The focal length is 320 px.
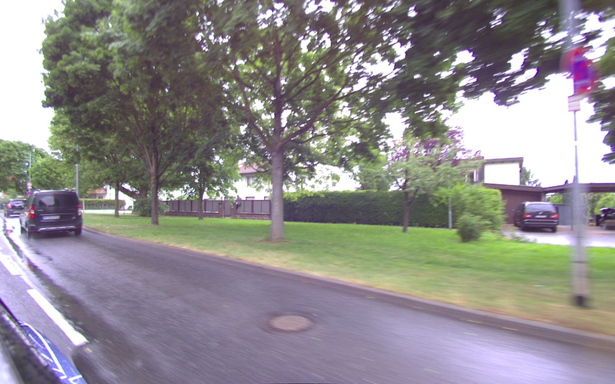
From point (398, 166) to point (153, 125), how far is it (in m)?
12.4

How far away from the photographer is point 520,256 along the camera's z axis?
27.3ft

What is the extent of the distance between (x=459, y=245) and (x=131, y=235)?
11218 millimetres

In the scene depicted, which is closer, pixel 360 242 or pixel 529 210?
pixel 360 242

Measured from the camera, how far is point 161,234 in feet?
39.2

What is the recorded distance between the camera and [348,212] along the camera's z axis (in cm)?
2471

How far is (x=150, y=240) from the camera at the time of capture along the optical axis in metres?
10.2

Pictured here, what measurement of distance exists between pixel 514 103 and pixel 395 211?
1602 cm

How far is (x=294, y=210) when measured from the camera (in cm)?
2747

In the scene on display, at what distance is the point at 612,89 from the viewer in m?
6.90

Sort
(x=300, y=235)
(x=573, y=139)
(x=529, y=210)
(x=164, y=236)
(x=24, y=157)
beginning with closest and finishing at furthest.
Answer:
(x=573, y=139), (x=164, y=236), (x=300, y=235), (x=529, y=210), (x=24, y=157)

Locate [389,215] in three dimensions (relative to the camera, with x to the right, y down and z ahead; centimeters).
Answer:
(619, 174, 2293)

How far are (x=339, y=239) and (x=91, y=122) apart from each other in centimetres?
1424

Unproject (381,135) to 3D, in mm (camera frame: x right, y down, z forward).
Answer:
(2765, -1890, 11148)

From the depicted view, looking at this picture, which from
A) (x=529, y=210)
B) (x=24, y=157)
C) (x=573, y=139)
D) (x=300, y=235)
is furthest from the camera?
(x=24, y=157)

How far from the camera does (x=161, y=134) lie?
673 inches

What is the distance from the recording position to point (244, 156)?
18905mm

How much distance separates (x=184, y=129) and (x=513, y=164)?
30.6 meters

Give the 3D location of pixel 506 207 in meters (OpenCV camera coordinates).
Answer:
(7.63, 0.60, 11.98)

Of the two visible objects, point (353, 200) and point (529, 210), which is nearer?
point (529, 210)

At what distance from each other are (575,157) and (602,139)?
6099 millimetres

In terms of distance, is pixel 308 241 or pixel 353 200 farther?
pixel 353 200

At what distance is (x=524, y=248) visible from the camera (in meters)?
9.55
